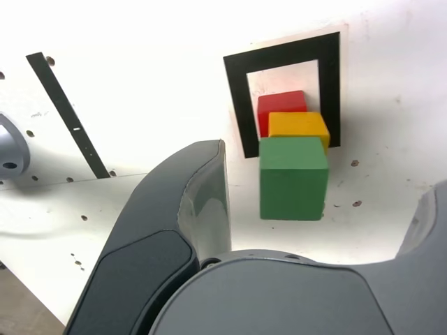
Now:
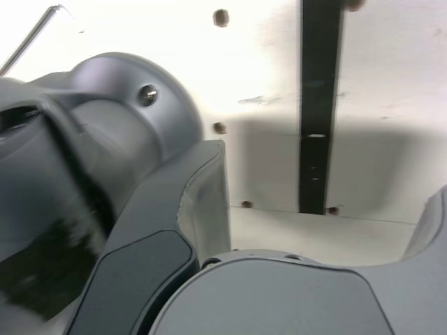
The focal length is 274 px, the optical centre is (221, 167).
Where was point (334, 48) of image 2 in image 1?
[56, 83]
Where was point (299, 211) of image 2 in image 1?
[97, 177]
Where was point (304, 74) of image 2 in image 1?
[52, 97]
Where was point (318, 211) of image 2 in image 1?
[106, 175]
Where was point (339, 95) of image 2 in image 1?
[72, 105]
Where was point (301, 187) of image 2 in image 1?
[88, 161]
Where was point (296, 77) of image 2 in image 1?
[49, 99]
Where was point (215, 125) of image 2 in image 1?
[27, 132]
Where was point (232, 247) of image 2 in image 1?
[79, 214]
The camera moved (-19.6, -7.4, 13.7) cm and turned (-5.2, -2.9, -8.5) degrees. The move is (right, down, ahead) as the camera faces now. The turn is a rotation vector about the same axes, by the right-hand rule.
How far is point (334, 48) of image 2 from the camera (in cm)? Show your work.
In image 1: (56, 83)
Lens distortion: small
Corrected for the turn = (56, 83) rotated by (5.2, 2.9, 8.5) degrees = (85, 35)
Parallax in x = 85 − 334 = -249 px
Pixels from centre = 85 − 221 = -136 px
Depth = (focal length × move right − pixels from centre × move ahead) ÷ parallax = (274 × (-19.6) − (-136) × 13.7) ÷ (-249) = (-5370.4 − (-1863.2)) ÷ (-249) = -3507.2 ÷ (-249) = 14.1 cm
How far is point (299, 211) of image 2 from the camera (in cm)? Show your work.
In image 1: (97, 177)
Lens distortion: small
Corrected for the turn = (97, 177) rotated by (5.2, 2.9, 8.5) degrees = (115, 135)
Parallax in x = 115 − 299 = -184 px
Pixels from centre = 115 − 221 = -106 px
Depth = (focal length × move right − pixels from centre × move ahead) ÷ parallax = (274 × (-19.6) − (-106) × 13.7) ÷ (-184) = (-5370.4 − (-1452.2)) ÷ (-184) = -3918.2 ÷ (-184) = 21.3 cm
